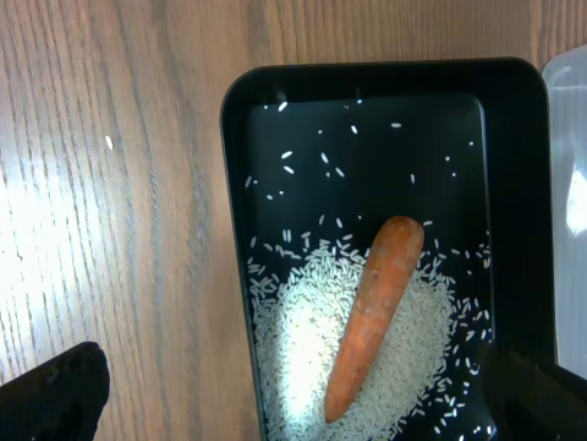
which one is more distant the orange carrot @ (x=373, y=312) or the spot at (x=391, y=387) the spot at (x=391, y=387)
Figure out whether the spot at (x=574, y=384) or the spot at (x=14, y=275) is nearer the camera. the spot at (x=574, y=384)
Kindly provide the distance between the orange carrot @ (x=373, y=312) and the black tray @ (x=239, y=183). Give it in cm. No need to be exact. 11 cm
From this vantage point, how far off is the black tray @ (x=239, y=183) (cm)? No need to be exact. 22 cm
